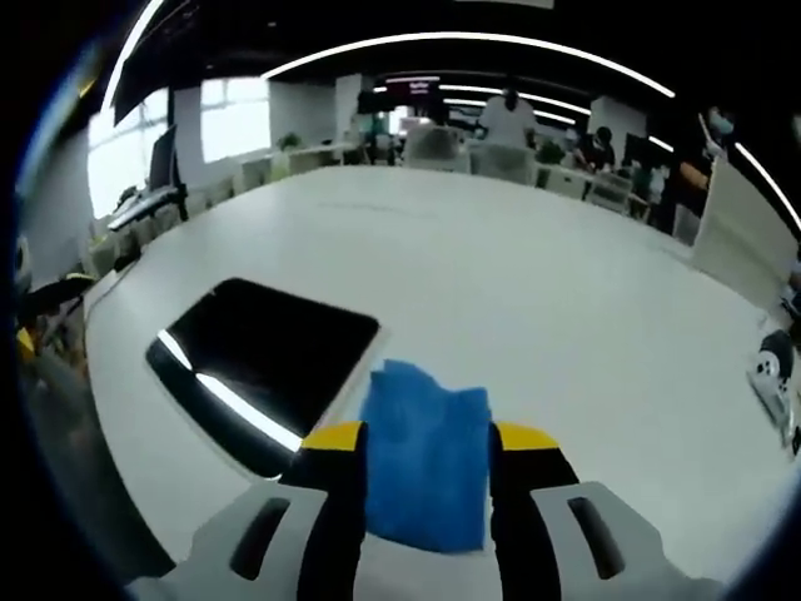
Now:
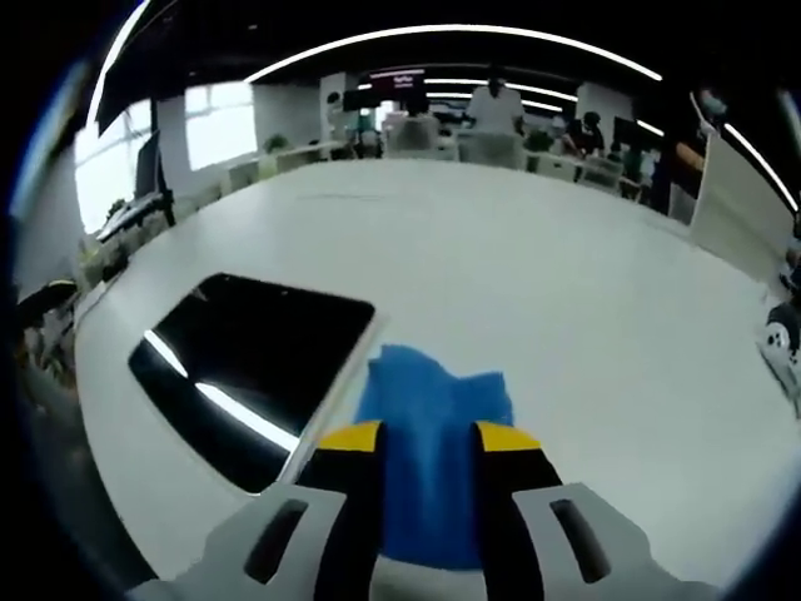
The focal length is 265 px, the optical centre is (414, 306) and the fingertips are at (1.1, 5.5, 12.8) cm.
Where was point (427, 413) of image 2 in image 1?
[420, 421]
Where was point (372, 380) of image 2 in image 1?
[373, 388]
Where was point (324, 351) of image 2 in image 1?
[332, 360]
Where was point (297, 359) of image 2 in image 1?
[307, 367]
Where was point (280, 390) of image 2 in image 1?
[289, 393]
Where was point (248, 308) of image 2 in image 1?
[261, 314]
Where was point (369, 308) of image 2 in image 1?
[374, 323]
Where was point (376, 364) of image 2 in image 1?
[378, 375]
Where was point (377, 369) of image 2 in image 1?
[378, 380]
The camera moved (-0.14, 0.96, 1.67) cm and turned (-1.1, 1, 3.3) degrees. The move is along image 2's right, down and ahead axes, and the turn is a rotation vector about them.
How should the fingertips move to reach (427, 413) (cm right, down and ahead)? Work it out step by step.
Same point in image 1: (420, 421)
Lens distortion: small
With the camera's turn undone = (420, 421) rotated by (1.1, -1, -3.3) degrees = (422, 415)
Shift in x = 422 - 427 = -5 px, too small to triangulate
Estimated depth ≈ 10.8 cm
Right of the camera ≈ 0.6 cm
Down from the camera ≈ 4.7 cm
From the fingertips = (right, down, depth) - fingertips = (0.6, 4.7, 10.8) - (1.1, 5.5, 12.8) = (-0.5, -0.8, -2.0) cm
Would the fingertips close on that exact spot? yes
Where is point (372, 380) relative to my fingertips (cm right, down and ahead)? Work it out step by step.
Same point in image 1: (373, 388)
Lens distortion: small
With the camera's turn undone = (373, 388) rotated by (1.1, -1, -3.3) degrees = (373, 385)
Shift in y = 385 - 380 = 5 px, too small to triangulate
Estimated depth ≈ 13.5 cm
Right of the camera = (x - centre x) * depth / focal length = (372 - 414) * 13.5 / 265 = -2.1 cm
Down from the camera = (y - centre y) * depth / focal length = (380 - 306) * 13.5 / 265 = 3.8 cm
From the fingertips = (right, down, depth) - fingertips = (-2.1, 3.8, 13.5) - (1.1, 5.5, 12.8) = (-3.2, -1.7, 0.7) cm
Would the fingertips close on that exact spot? maybe
